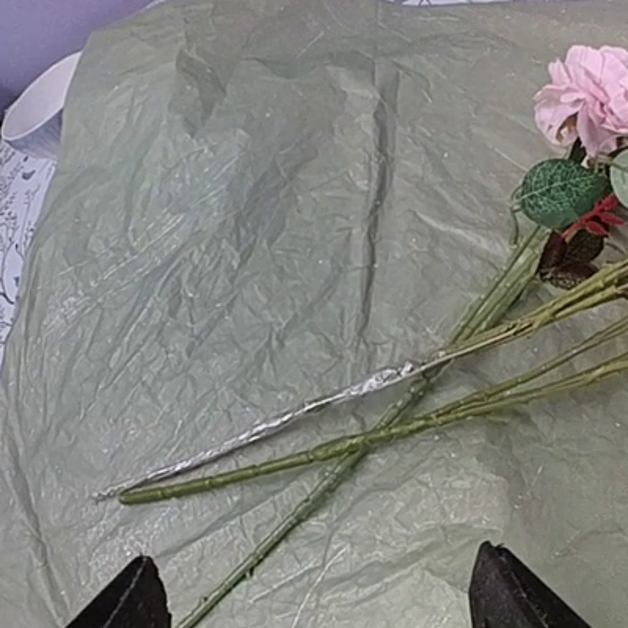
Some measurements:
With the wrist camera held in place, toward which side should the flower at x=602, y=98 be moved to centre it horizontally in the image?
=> Left.
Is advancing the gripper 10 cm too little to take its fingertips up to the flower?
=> Yep.
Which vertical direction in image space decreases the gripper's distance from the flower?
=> Up.
